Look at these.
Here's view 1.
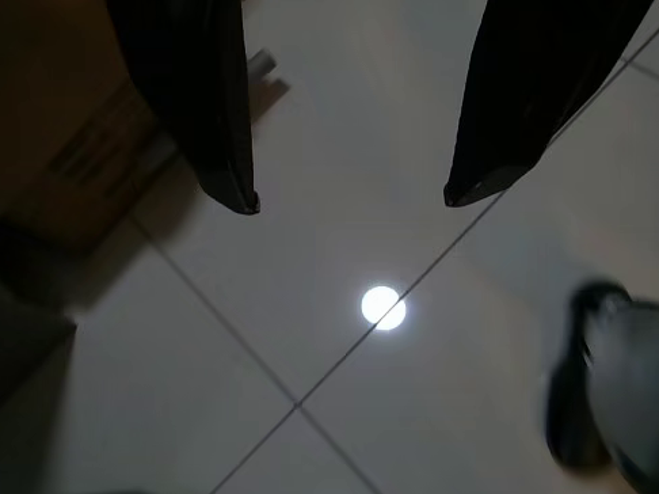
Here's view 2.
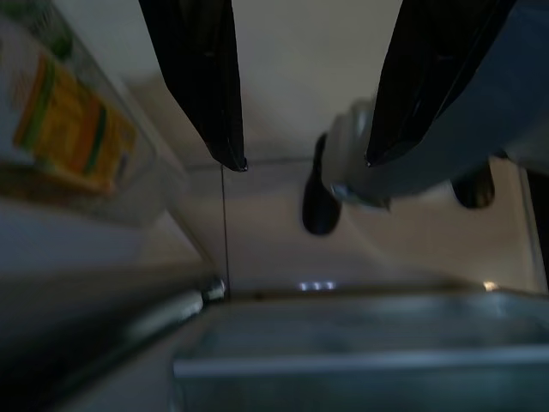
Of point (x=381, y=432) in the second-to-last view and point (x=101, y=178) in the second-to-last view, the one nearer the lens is point (x=381, y=432) in the second-to-last view.
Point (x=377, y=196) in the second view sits 13 in from the camera.
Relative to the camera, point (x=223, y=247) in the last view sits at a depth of 24 in.
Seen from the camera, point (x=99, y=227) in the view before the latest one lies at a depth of 30 in.
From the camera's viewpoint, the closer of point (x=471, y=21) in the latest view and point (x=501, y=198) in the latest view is point (x=471, y=21) in the latest view.
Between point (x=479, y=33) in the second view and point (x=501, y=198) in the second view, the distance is 26 in.
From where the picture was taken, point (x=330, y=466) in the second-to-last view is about 23 in away.
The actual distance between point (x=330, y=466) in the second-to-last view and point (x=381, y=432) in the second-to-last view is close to 3 in.
